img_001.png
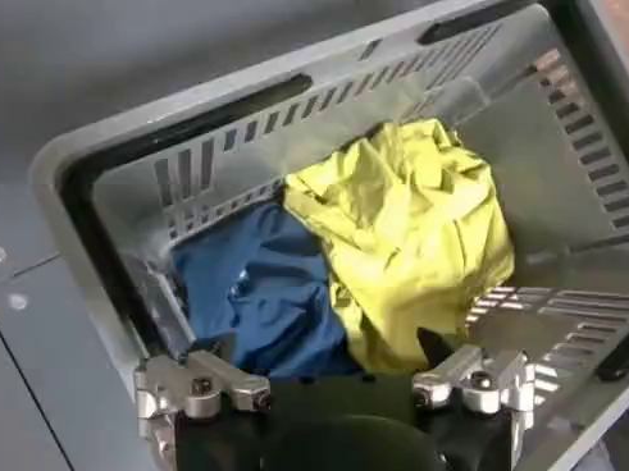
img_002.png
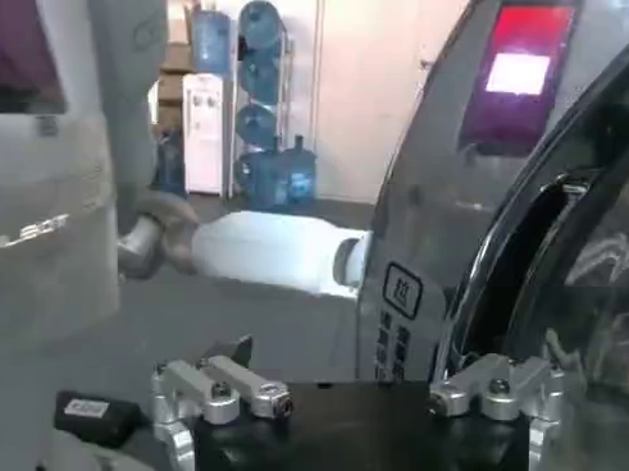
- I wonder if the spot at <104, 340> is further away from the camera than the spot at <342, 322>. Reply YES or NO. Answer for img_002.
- NO
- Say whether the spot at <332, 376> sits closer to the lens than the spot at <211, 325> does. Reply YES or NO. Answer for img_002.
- YES
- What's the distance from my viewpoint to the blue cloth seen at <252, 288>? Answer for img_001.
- It's roughly 15.4 in from the lens.
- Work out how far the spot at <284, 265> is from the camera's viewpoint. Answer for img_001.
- 15.8 in, roughly.
